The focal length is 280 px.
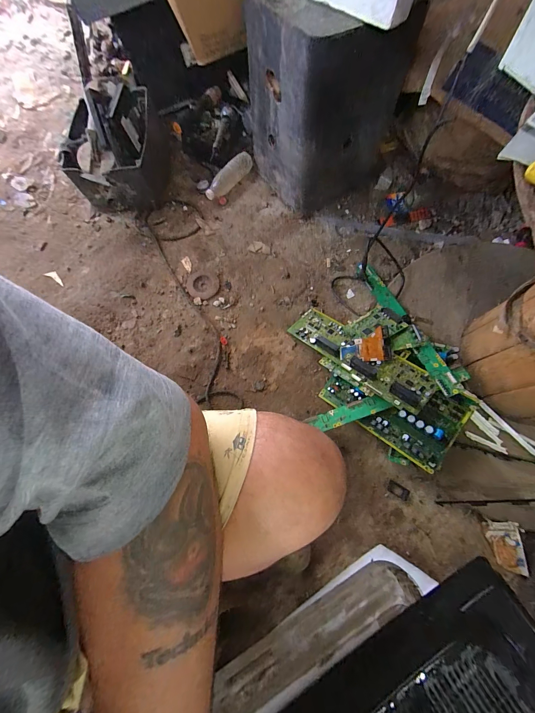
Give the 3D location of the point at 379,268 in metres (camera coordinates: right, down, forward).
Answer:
(0.340, -0.268, 0.854)

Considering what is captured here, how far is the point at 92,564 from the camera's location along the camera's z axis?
0.150 meters

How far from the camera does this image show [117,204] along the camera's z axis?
847mm

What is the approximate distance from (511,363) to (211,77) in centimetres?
131.3

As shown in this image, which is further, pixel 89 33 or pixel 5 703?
pixel 89 33

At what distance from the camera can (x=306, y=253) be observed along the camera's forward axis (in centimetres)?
85.6

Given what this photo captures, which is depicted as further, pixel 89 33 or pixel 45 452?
pixel 89 33

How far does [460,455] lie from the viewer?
65.4cm

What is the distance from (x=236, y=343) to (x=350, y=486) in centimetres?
45.6

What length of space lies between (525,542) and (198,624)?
30.06 inches

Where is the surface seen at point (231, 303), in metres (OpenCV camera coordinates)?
(-0.105, -0.153, 0.816)

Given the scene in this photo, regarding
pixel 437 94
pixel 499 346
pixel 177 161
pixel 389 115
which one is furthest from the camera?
pixel 177 161

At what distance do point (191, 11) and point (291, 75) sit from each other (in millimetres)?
381

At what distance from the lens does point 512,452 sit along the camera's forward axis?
2.112 feet

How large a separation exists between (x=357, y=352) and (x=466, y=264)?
1.428 feet

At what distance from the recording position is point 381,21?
0.542 m

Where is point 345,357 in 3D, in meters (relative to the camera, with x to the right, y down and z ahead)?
(0.189, 0.002, 0.684)

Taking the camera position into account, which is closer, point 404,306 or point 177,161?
point 404,306

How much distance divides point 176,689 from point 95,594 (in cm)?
6.7

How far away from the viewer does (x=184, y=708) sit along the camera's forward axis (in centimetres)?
15.3

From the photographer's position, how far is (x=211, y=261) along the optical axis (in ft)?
2.787

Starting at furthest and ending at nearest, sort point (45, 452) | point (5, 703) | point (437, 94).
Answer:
point (437, 94) → point (5, 703) → point (45, 452)

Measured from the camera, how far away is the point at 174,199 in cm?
90.9
